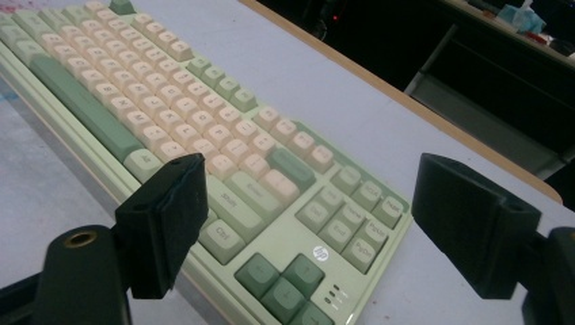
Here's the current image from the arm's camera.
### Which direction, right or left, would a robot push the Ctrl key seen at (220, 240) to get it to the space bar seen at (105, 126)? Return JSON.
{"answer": "left"}

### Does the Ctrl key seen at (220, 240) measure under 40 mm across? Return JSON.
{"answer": true}

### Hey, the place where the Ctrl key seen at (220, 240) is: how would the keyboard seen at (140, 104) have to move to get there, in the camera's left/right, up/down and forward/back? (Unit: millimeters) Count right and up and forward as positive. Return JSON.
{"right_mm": 73, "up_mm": -87, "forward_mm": -56}

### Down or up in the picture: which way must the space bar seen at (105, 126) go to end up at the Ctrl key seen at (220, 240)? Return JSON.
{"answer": "down"}

